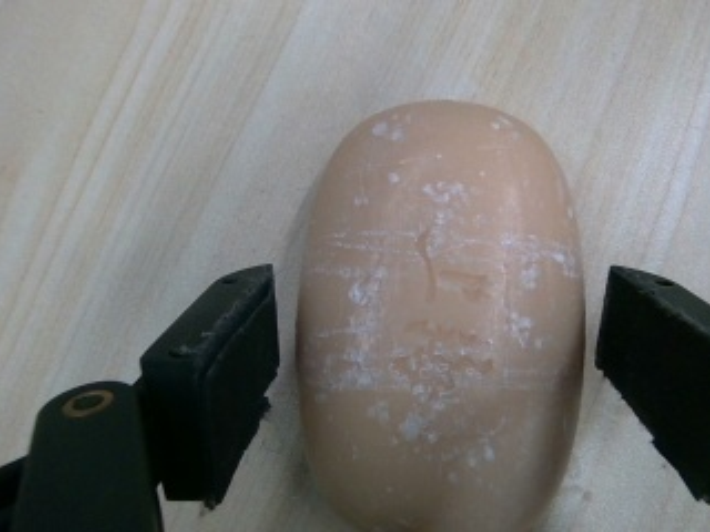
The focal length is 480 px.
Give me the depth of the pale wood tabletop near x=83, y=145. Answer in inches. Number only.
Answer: 5.1
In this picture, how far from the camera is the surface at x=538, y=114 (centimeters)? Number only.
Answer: 11.8
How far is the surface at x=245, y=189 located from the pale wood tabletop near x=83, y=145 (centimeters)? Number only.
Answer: 4.4
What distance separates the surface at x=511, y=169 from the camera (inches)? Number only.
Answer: 3.7
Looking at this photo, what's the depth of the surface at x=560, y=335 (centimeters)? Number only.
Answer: 7.7
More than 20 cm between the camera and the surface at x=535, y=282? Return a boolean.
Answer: false
